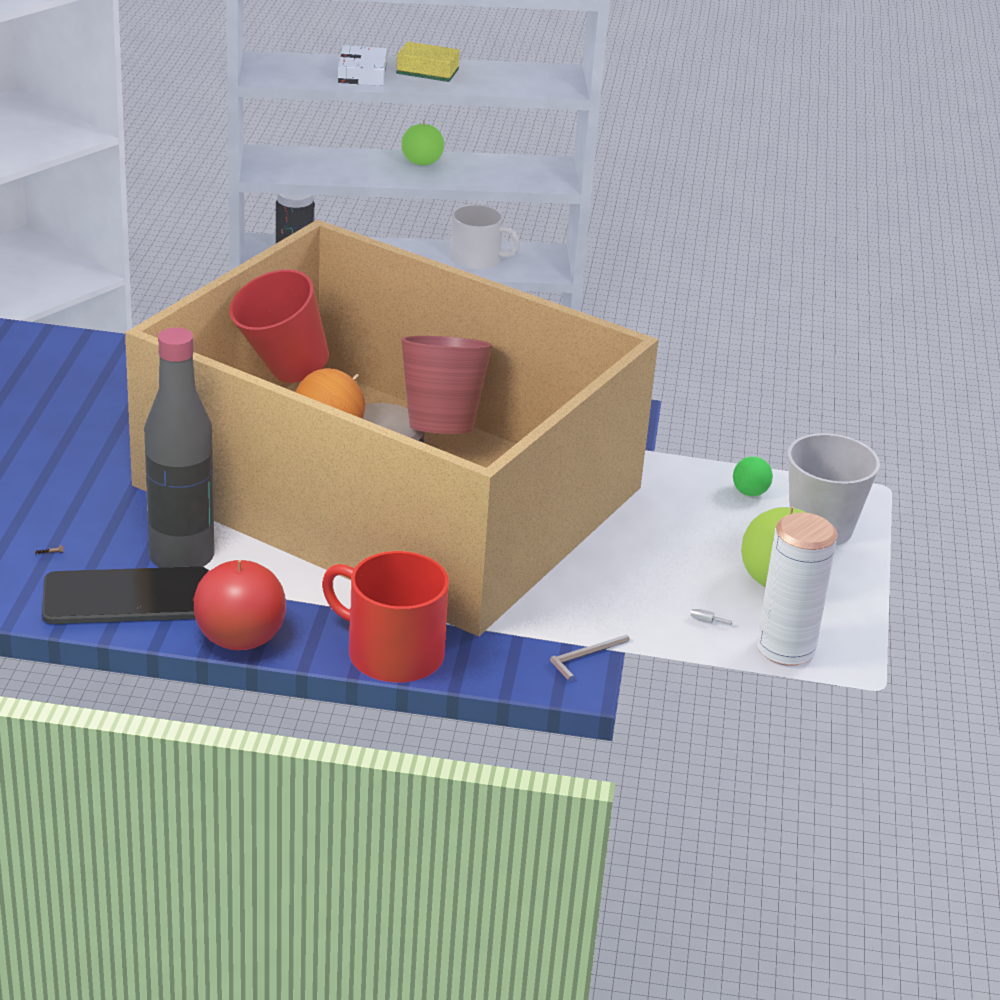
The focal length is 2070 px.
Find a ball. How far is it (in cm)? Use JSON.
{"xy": [752, 476], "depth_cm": 203.6}
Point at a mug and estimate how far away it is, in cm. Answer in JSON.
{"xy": [394, 629], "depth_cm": 175.4}
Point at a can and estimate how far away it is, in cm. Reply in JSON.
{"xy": [796, 588], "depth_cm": 178.7}
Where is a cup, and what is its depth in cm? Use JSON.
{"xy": [282, 323], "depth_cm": 197.0}
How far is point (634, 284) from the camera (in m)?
3.965
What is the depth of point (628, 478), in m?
2.025
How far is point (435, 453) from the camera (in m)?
1.777
